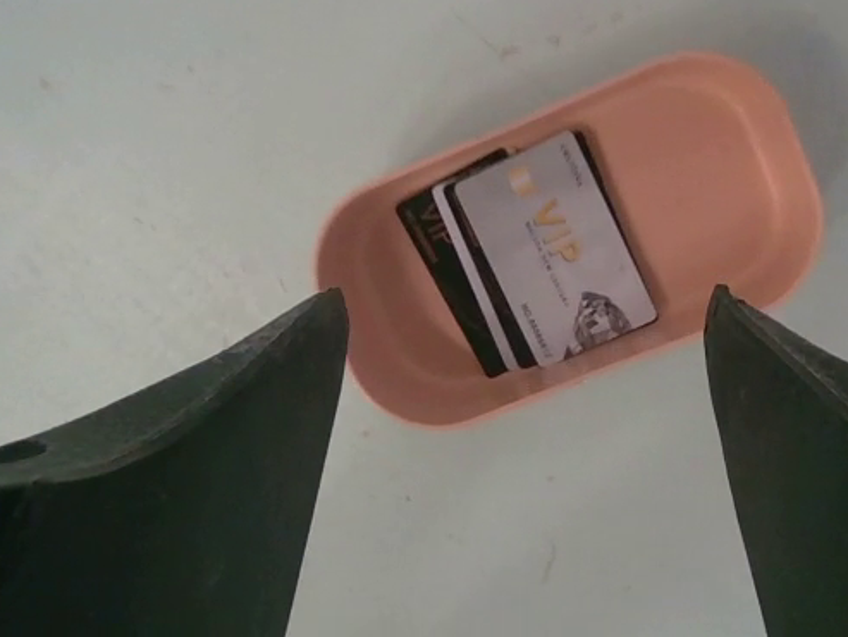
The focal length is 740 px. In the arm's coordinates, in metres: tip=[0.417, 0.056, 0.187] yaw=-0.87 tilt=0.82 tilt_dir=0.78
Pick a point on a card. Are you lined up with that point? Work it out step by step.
Card: pixel (532, 198)
Going straight down, the gripper lands at: (558, 235)
Offset right in the picture ≈ -0.011 m
Offset up in the picture ≈ 0.015 m
Picture right, in the arm's axes = (cos(yaw), sin(yaw)) = (cos(-0.87), sin(-0.87)) = (0.645, -0.764)
Picture up, in the arm's axes = (-sin(yaw), cos(yaw)) = (0.764, 0.645)
Move = offset right · picture right + offset up · picture up = -0.011 · (0.645, -0.764) + 0.015 · (0.764, 0.645) = (0.004, 0.018) m
New position = tip + move = (0.417, 0.056) + (0.004, 0.018) = (0.421, 0.074) m
Length of the move = √(0.004² + 0.018²) = 0.018 m
Lined up (within 0.02 m)? 0.018 < 0.02, so yes
